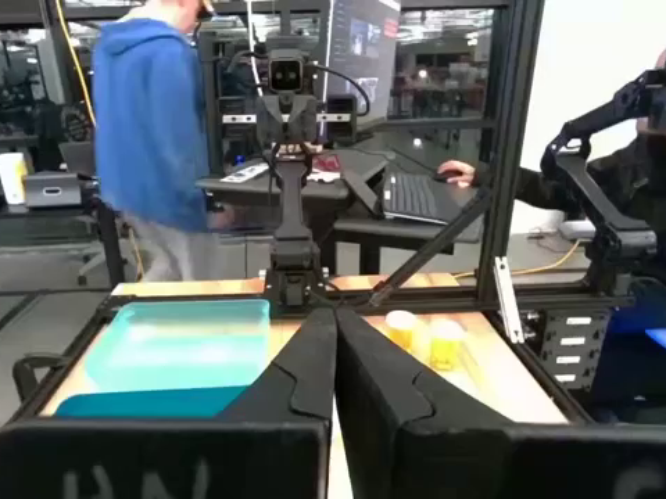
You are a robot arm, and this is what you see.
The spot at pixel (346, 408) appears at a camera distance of 3.4 inches.
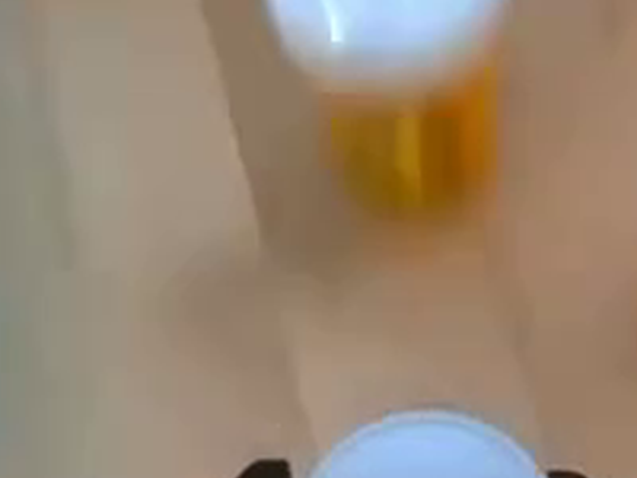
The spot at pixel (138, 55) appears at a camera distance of 10.9 inches.
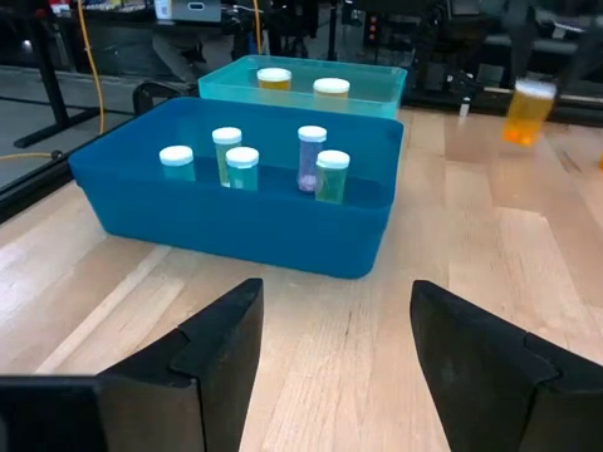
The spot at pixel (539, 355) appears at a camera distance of 2.5 inches.
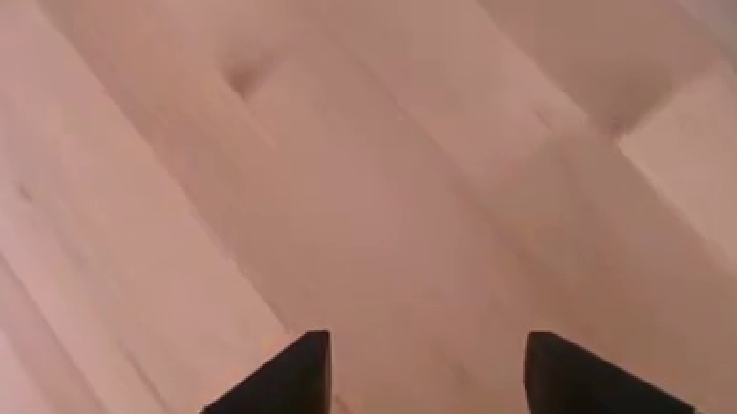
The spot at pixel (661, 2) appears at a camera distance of 8.3 inches.
